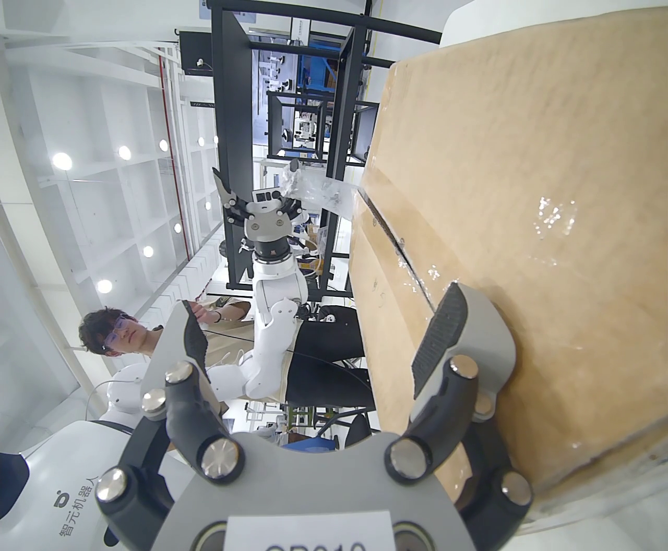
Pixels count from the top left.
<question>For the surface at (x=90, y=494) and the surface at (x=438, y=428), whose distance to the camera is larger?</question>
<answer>The surface at (x=90, y=494)</answer>
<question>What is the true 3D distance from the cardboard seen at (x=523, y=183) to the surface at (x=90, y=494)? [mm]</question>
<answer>About 562 millimeters</answer>
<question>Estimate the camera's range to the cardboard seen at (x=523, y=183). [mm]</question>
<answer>About 83 millimeters</answer>
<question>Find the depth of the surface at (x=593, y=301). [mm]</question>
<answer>About 60 millimeters</answer>
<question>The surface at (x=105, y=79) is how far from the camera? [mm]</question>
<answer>About 3434 millimeters</answer>
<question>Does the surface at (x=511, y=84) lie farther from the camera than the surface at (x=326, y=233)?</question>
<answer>No</answer>
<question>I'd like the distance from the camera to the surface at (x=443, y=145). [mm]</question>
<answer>About 131 millimeters</answer>
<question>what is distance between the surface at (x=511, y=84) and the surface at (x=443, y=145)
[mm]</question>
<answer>About 45 millimeters</answer>
